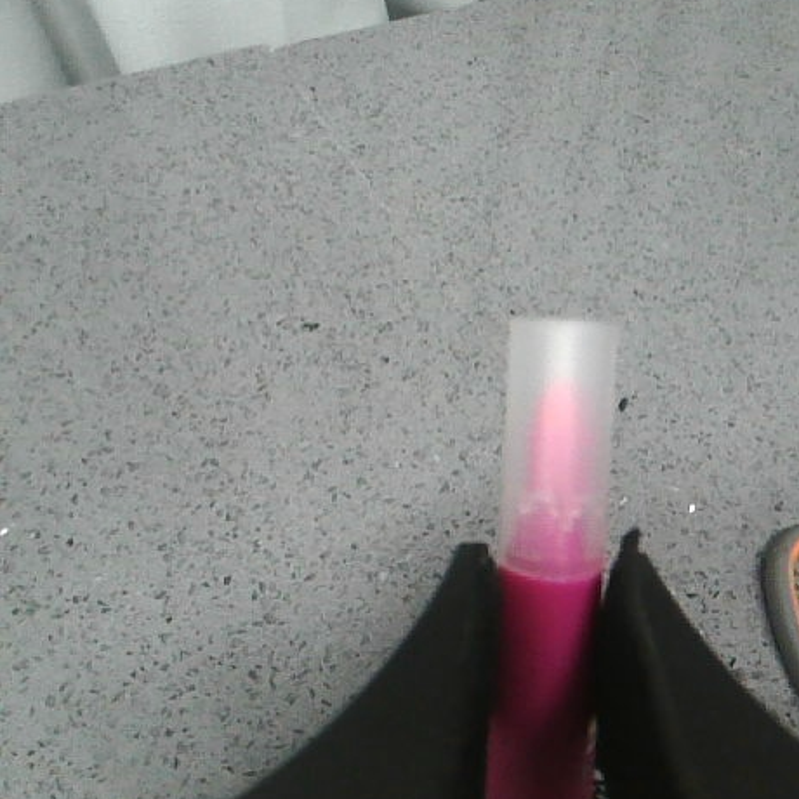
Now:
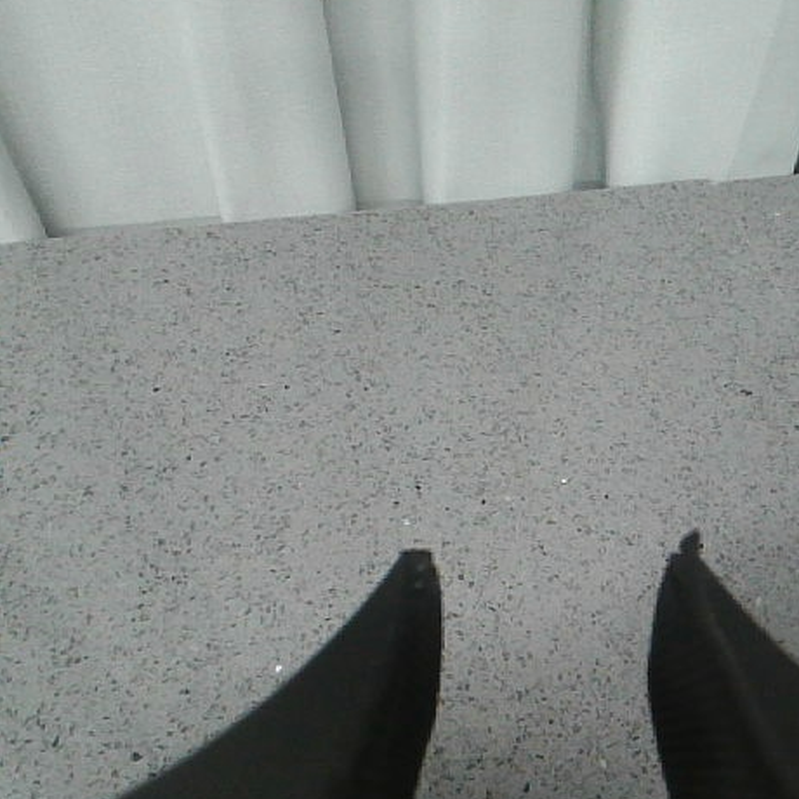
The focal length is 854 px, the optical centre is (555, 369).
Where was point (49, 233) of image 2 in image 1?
out of view
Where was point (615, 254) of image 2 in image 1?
[113, 167]
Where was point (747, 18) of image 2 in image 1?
out of view
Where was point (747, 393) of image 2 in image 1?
[312, 327]
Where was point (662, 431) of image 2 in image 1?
[174, 412]
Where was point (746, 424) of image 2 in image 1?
[308, 372]
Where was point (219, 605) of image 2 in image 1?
out of view
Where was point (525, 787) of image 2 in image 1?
out of view
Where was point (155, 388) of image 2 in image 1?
out of view
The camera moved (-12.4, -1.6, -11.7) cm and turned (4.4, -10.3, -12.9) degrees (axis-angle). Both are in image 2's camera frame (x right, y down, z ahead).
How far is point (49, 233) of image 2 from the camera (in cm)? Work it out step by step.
Same point in image 1: out of view, so can't triangulate
Depth ≈ 46.3 cm
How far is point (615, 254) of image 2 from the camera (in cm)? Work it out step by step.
Same point in image 1: (113, 167)
Lens distortion: small
Corrected for the turn = (113, 167) rotated by (-4.4, 10.3, 12.9) degrees = (341, 177)
Parallax in x = 341 − 615 = -274 px
Pixels from centre = 341 − 555 = -214 px
Depth = (focal length × move right − pixels from centre × move ahead) / parallax = (854 × (-12.4) − (-214) × (-11.7)) / (-274) = (-10589.6 − 2503.8) / (-274) = -13093.4 / (-274) = 47.8 cm
